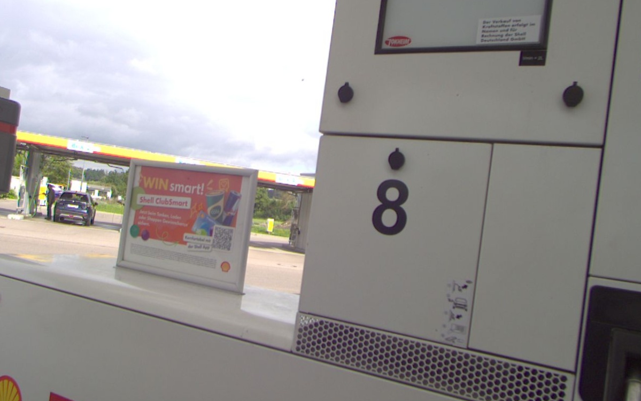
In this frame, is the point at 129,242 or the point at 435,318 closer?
the point at 435,318

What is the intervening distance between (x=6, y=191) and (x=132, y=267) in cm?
1224

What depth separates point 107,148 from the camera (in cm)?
2290

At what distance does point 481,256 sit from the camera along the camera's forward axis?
2843cm

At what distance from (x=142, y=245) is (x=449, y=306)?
12.2 meters

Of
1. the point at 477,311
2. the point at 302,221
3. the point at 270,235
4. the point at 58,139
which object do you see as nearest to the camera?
the point at 477,311

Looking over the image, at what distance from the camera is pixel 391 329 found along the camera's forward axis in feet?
31.0

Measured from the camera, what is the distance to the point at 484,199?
25486 mm

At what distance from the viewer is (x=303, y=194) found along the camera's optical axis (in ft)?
99.0

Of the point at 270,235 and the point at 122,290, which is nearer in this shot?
the point at 122,290

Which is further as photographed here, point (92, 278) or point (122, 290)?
point (92, 278)

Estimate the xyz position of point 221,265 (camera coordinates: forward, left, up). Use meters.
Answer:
(16.63, 3.20, -2.02)

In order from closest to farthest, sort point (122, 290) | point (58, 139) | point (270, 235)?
point (122, 290) → point (58, 139) → point (270, 235)

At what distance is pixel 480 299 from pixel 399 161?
51.1 ft

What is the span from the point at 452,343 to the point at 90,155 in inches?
913

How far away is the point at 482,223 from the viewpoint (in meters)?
28.6

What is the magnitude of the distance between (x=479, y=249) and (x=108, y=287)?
23.3m

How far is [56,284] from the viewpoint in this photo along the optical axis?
8155 millimetres

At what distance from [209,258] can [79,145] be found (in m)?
9.22

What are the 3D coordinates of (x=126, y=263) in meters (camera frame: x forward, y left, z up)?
(13.76, 5.26, -1.64)

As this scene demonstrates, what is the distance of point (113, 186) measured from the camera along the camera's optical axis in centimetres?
132

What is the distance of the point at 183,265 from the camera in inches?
602

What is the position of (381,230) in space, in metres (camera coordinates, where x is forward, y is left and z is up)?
(26.91, -3.00, -1.44)
